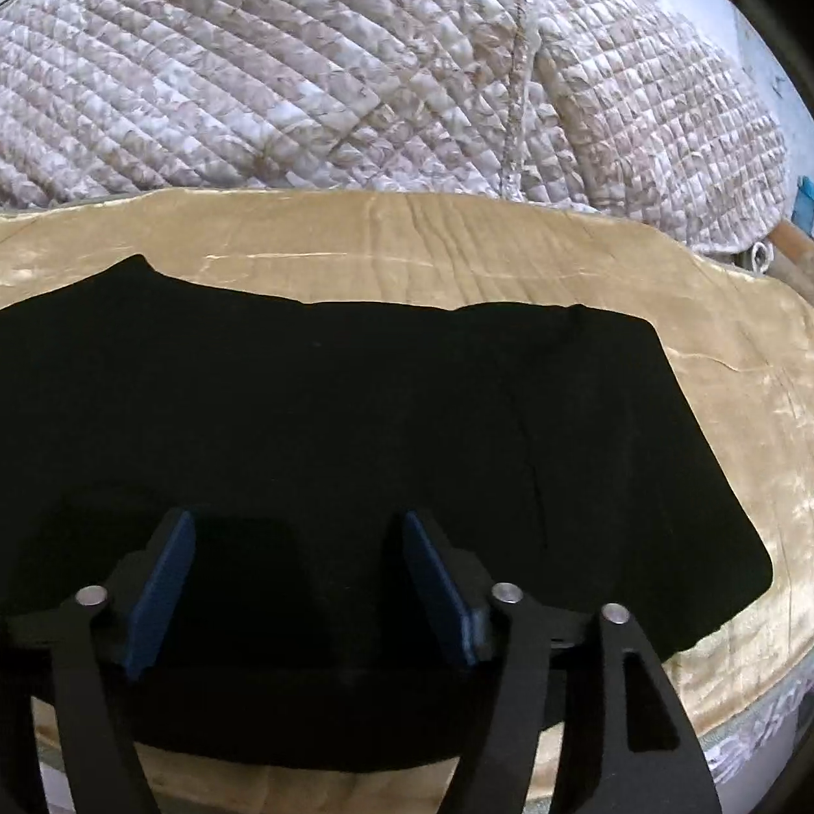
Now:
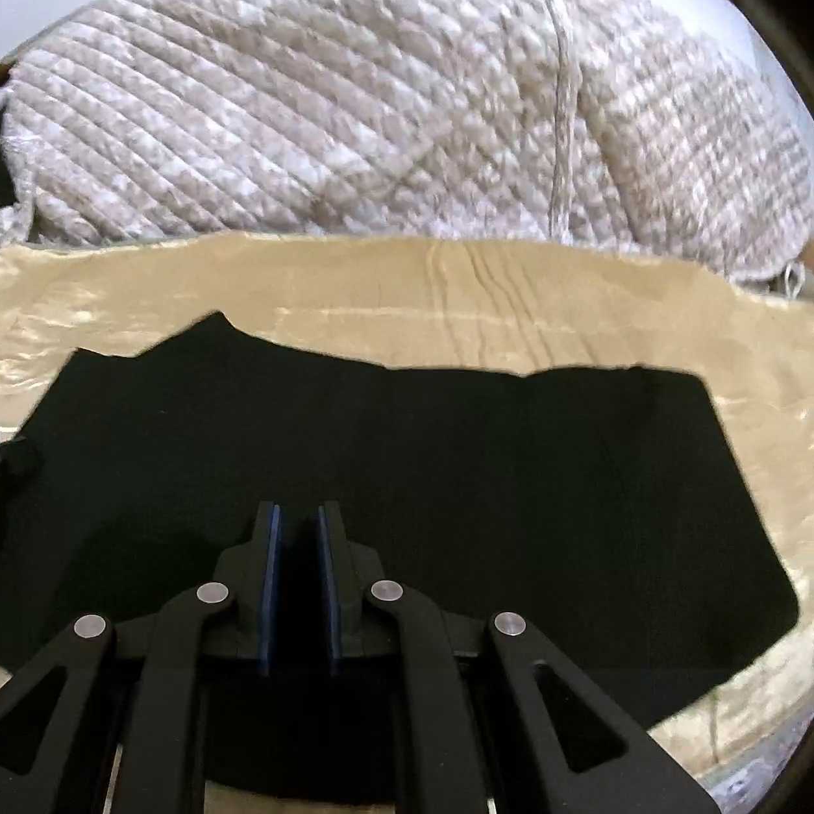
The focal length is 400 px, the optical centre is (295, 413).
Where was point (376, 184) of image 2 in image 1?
[320, 138]
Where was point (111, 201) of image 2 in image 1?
[59, 163]
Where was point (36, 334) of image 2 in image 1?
out of view
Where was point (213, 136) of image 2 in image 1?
[160, 96]
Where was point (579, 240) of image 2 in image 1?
[531, 200]
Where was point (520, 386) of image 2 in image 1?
[444, 319]
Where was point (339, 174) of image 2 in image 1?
[282, 129]
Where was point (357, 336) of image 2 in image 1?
[281, 277]
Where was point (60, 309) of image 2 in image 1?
[3, 269]
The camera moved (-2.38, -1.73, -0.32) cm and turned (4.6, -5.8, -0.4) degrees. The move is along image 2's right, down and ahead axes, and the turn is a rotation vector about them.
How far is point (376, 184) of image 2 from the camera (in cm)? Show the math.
Same point in image 1: (320, 138)
Lens distortion: too large to triangulate
Depth by eye ≈ 39.9 cm
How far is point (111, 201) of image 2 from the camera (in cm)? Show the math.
Same point in image 1: (59, 163)
Lens distortion: too large to triangulate
Depth by eye ≈ 47.0 cm
